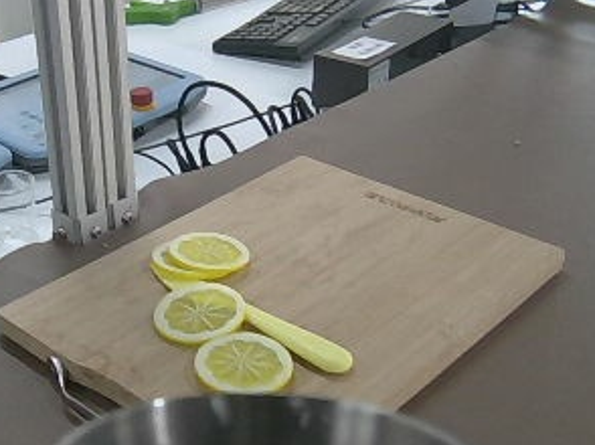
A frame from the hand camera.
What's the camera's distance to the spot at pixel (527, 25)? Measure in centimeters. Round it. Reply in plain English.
The spot at pixel (527, 25) lies at roughly 121 cm from the camera.
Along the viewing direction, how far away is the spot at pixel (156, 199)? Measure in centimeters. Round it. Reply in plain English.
Measured from the camera, the spot at pixel (156, 199) is 76 cm away.
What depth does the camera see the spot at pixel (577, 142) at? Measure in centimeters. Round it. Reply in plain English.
The distance from the camera to the spot at pixel (577, 142) is 91 cm.
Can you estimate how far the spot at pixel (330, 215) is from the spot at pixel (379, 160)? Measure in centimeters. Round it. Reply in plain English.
The segment joining the spot at pixel (379, 160) and the spot at pixel (330, 215) has a length of 14 cm.
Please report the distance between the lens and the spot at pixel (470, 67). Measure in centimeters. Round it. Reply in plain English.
From the viewpoint of this photo, the spot at pixel (470, 67) is 107 cm away.
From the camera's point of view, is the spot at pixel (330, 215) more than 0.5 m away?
Yes.
